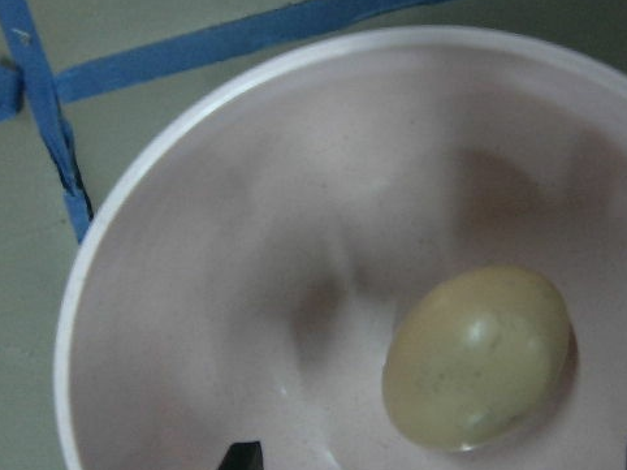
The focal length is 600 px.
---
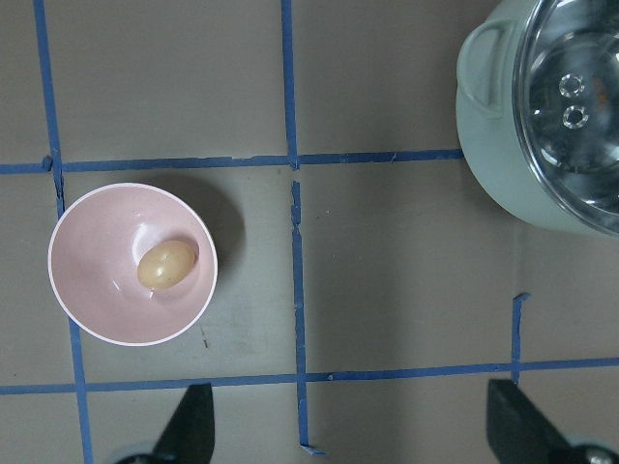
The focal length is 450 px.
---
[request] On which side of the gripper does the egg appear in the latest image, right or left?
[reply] Left.
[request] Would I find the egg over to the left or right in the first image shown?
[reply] Right.
